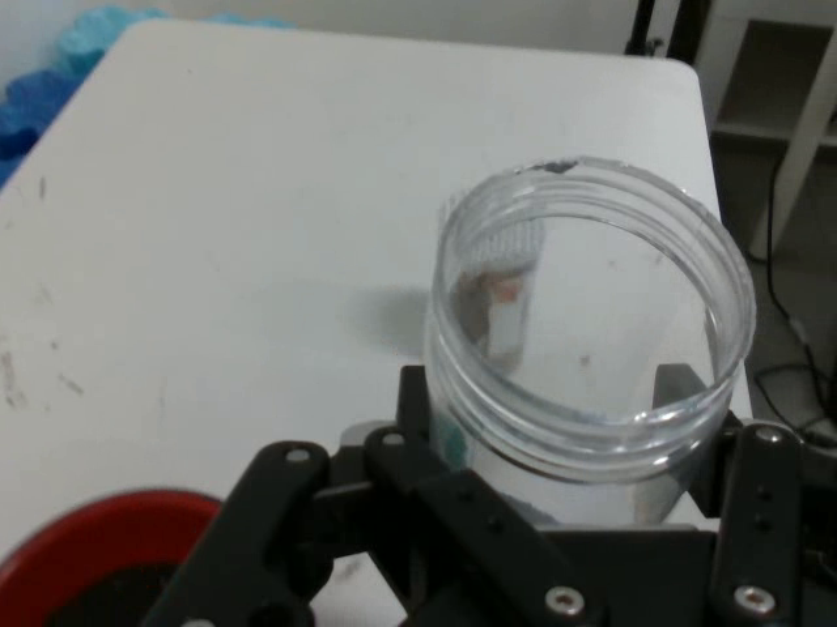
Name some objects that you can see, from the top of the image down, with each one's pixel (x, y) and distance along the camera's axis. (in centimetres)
- white shelf: [774, 72], 138.9 cm
- red bowl: [94, 541], 41.2 cm

